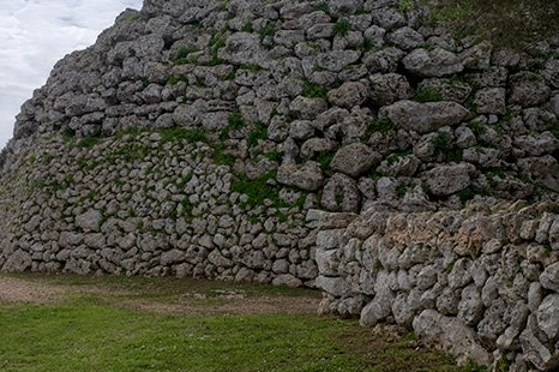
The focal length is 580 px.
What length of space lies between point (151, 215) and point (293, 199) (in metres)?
4.28

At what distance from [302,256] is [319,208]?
139cm

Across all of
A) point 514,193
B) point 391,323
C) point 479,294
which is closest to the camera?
point 479,294

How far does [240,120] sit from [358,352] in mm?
11153

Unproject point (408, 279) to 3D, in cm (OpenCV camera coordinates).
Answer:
(178, 129, 822)

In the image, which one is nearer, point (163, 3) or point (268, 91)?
point (268, 91)

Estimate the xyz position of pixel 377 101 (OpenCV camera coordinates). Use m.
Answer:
(2.74, -2.39, 16.65)

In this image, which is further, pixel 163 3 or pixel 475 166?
pixel 163 3

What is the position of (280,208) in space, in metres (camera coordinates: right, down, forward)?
(0.00, 0.59, 15.60)

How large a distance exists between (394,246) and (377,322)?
1149 millimetres

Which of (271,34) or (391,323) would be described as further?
(271,34)

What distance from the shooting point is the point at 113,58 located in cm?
2055

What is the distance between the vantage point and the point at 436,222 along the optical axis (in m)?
7.90

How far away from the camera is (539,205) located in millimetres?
6592

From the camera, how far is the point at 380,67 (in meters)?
16.9

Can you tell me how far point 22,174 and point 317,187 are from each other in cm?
1111

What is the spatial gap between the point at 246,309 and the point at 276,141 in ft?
19.4

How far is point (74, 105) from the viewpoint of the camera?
66.7ft

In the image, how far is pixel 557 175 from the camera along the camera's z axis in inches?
617

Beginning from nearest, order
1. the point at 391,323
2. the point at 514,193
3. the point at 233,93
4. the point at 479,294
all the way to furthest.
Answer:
the point at 479,294 → the point at 391,323 → the point at 514,193 → the point at 233,93

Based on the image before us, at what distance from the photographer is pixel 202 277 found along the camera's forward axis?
15636 millimetres

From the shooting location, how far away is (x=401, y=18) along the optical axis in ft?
58.7

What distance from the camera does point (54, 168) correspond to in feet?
62.6
